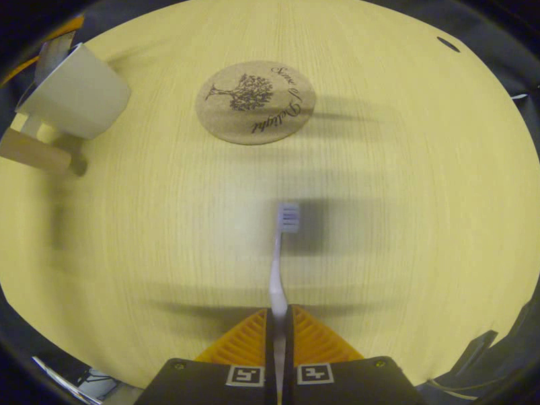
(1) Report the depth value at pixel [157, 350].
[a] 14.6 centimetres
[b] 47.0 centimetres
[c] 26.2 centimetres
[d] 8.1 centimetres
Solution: [a] 14.6 centimetres
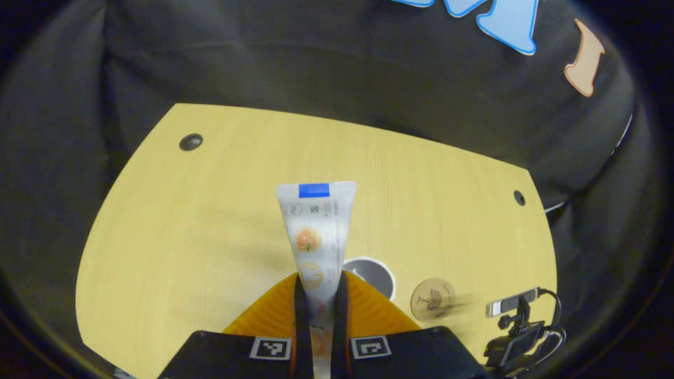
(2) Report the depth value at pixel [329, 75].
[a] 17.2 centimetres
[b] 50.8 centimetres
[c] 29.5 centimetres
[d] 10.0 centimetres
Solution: [b] 50.8 centimetres
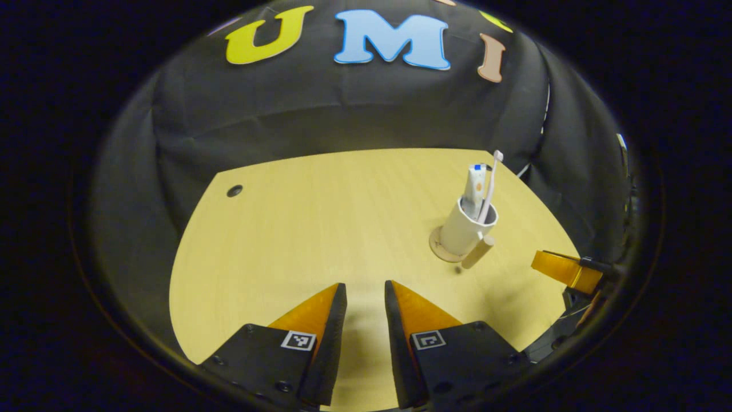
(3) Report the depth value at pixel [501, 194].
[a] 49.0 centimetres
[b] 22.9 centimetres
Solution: [a] 49.0 centimetres
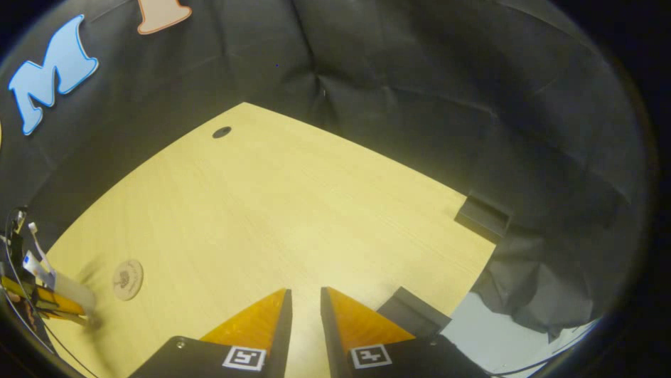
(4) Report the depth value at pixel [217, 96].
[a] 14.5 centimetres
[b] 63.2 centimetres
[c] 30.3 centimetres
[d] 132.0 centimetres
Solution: [b] 63.2 centimetres
